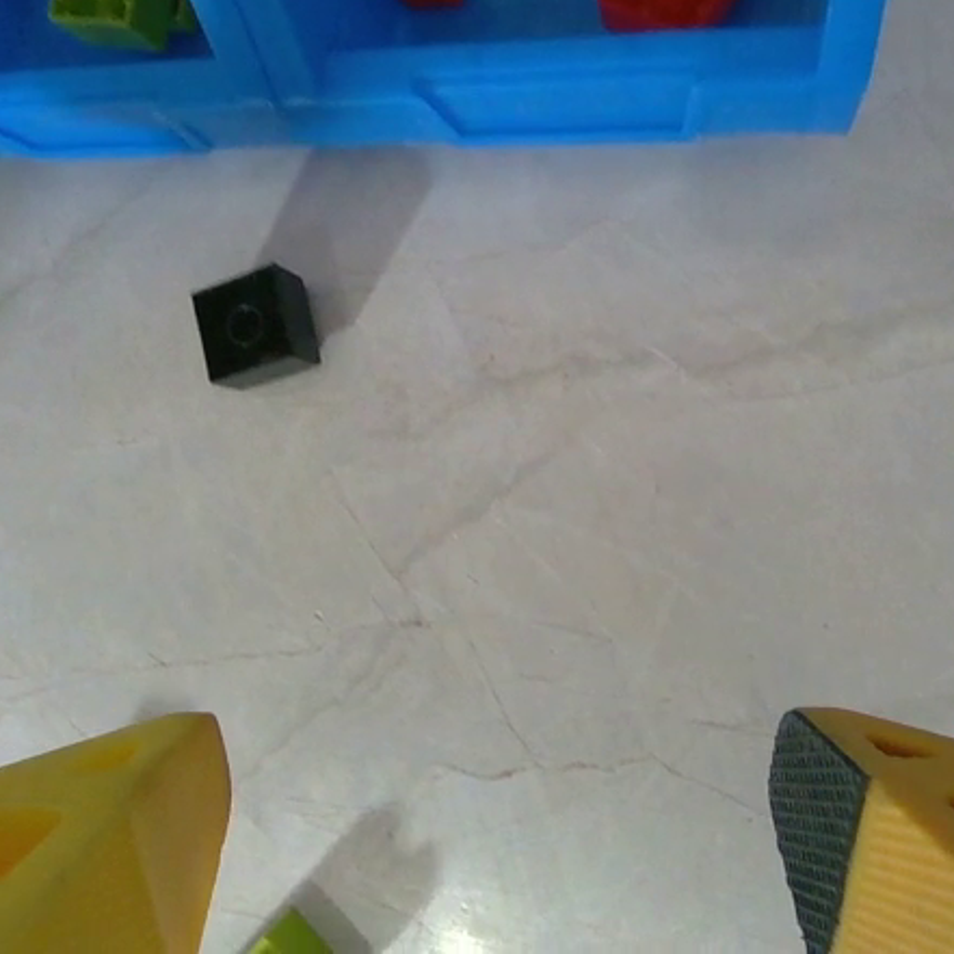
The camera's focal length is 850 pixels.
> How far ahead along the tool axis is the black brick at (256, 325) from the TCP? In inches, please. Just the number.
7.4
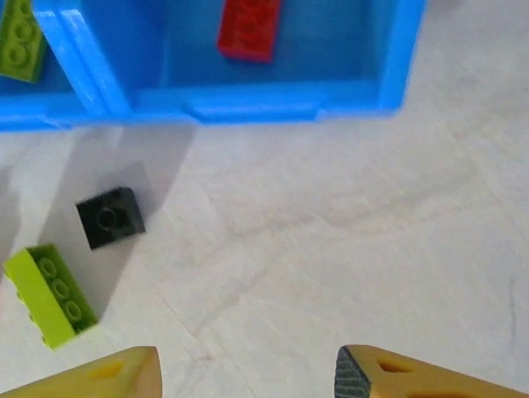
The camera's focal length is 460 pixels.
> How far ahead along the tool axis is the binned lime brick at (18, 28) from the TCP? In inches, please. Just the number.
10.0
